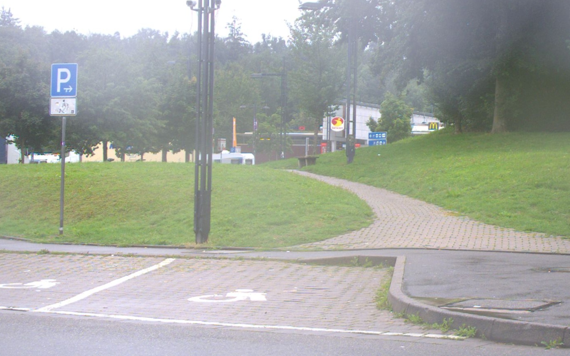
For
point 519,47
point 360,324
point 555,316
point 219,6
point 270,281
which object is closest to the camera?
point 555,316

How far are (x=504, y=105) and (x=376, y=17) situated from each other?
512cm

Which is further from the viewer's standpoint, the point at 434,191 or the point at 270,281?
the point at 434,191

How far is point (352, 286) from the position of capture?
16723 millimetres

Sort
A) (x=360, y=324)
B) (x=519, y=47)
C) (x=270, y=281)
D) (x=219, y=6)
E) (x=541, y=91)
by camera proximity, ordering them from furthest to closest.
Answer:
(x=541, y=91), (x=519, y=47), (x=219, y=6), (x=270, y=281), (x=360, y=324)

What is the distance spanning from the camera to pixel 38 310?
14.9m

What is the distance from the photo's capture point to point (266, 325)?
13.4 meters

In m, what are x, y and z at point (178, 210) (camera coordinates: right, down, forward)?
(-2.03, 0.62, 27.07)

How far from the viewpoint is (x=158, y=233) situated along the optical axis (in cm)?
2546

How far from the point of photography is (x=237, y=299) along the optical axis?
15.8 metres

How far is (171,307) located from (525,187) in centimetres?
1537

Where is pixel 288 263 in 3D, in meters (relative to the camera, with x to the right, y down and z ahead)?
(0.05, 1.18, 19.70)

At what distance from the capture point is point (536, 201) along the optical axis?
27.6m

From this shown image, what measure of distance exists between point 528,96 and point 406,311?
3242cm

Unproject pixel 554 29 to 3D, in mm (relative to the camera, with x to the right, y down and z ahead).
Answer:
(9510, -5195, 49489)

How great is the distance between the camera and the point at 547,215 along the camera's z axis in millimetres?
25890

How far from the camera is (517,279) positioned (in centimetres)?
1583

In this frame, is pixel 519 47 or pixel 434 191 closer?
pixel 434 191

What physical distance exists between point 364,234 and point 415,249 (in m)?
2.81

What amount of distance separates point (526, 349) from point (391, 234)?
11.8m

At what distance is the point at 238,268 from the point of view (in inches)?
760

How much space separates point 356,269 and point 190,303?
3959 millimetres

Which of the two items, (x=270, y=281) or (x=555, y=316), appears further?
(x=270, y=281)
